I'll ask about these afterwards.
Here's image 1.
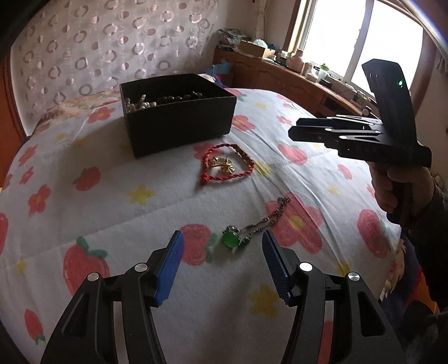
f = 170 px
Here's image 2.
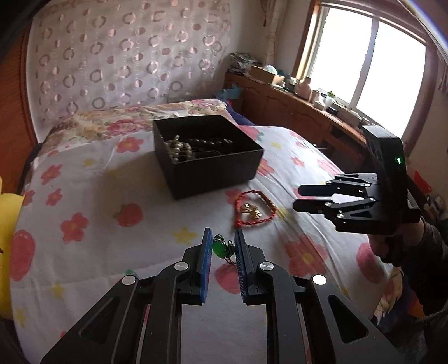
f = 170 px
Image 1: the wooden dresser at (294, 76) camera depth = 109 cm
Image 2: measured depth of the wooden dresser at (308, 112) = 121 cm
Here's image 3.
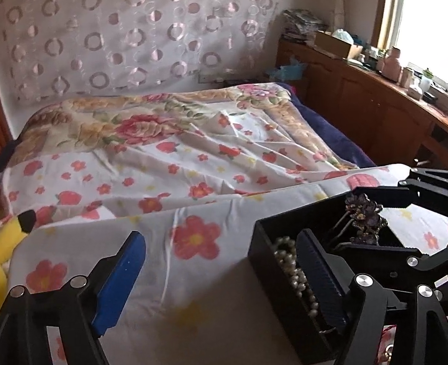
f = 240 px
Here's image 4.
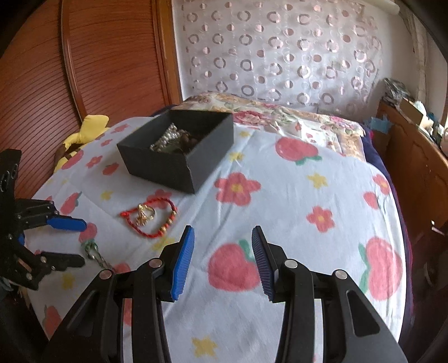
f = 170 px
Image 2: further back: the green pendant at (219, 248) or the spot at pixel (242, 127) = the spot at pixel (242, 127)
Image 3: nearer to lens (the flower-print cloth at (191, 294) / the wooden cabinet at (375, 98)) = the flower-print cloth
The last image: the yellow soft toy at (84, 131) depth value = 51 cm
